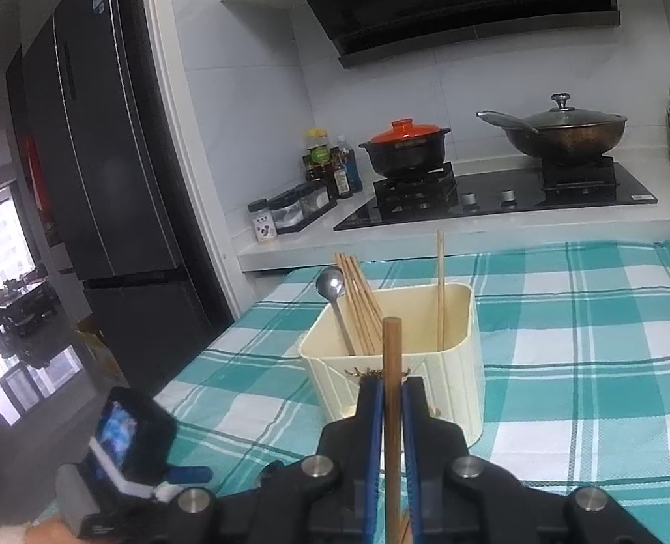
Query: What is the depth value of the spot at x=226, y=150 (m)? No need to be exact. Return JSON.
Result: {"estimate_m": 0.99}
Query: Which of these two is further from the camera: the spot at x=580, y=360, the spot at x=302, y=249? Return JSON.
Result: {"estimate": "spot at x=302, y=249"}
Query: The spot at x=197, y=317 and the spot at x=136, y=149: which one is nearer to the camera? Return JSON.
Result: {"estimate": "spot at x=136, y=149"}
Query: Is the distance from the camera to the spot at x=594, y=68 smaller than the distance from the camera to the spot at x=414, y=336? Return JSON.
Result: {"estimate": false}
